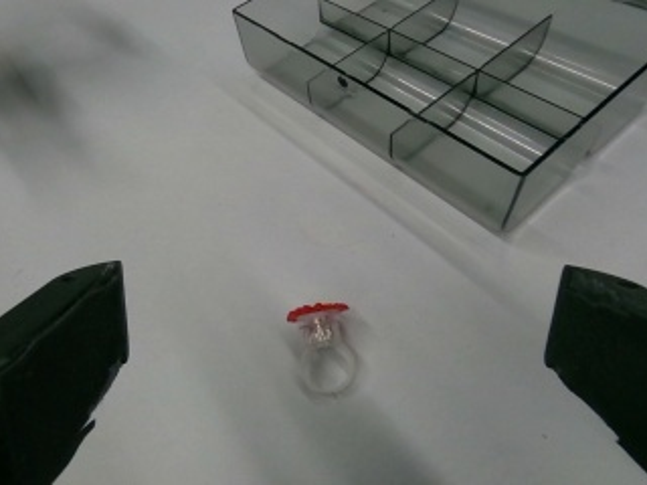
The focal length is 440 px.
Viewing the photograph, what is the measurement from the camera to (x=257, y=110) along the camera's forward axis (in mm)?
261

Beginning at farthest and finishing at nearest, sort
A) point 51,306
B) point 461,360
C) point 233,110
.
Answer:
point 233,110
point 461,360
point 51,306

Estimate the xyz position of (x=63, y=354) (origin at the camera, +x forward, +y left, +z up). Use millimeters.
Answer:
(57, 35, -15)

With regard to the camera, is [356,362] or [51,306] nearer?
[51,306]

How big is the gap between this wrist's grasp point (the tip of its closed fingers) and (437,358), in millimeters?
80

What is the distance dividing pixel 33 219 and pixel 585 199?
27.9 centimetres

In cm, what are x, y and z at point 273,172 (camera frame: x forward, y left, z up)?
(23.1, 2.7, 3.7)

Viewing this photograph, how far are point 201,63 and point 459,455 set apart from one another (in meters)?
0.274

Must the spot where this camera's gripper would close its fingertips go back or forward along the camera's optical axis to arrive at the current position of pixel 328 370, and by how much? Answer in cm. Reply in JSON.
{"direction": "forward", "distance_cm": 5.8}

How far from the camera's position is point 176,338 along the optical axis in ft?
0.605

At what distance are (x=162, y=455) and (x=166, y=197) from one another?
0.422 feet

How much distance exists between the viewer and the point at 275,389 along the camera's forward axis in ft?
0.554

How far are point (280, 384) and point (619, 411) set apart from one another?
11.6 centimetres

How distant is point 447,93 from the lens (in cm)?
21.2

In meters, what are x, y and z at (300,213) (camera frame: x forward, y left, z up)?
(0.214, 0.012, 0.014)

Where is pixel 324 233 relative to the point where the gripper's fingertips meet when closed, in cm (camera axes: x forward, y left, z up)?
(9.4, 0.0, 1.1)

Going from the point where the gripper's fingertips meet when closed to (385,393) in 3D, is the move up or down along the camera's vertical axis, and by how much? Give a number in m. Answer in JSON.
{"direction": "down", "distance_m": 0.049}

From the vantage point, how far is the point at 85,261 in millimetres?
212

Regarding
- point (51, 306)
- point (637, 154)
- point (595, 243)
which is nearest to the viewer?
point (51, 306)

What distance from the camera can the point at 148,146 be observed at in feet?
0.835

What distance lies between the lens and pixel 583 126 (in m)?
0.168

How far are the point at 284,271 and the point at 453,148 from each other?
8.7cm

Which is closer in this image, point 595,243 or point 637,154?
point 595,243

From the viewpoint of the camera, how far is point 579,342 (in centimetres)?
8.4

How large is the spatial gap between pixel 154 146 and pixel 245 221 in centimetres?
8.6

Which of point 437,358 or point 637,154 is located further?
point 637,154

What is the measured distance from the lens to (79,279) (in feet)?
0.222
